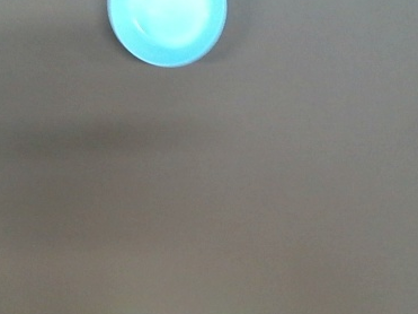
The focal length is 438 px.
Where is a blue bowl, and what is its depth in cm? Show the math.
Pixel: (167, 4)
Endpoints: (107, 4), (227, 4)
Span in the image = 227 - 107 = 120 px
Real span ~ 12.7 cm
Distance from the camera = focal length * real span / span in the image = 438 * 12.7 / 120 = 46.4 cm
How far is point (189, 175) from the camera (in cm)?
57.4
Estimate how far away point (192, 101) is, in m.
0.532
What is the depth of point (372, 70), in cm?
50.5
